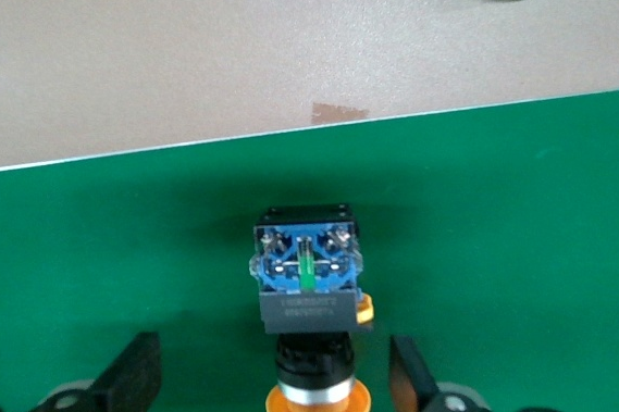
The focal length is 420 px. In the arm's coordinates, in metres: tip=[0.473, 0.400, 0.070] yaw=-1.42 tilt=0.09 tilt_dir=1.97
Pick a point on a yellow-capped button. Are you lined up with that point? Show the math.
Yellow-capped button: at (309, 281)
Where the gripper would land: (278, 348)
Error right in the picture ≈ 0.015 m
Error up in the picture ≈ 0.037 m
Picture right, in the arm's axes = (cos(yaw), sin(yaw)) = (cos(-1.42), sin(-1.42)) = (0.150, -0.989)
Picture up, in the arm's axes = (-sin(yaw), cos(yaw)) = (0.989, 0.150)
Move = error right × picture right + error up × picture up = 0.015 × (0.150, -0.989) + 0.037 × (0.989, 0.150) = (0.039, -0.009) m
New position = tip + move = (0.473, 0.400) + (0.039, -0.009) = (0.512, 0.391) m
Distance to move = √(0.039² + (-0.009)²) = 0.040 m
Lined up (within 0.02 m)? 0.040 ≥ 0.02, so no
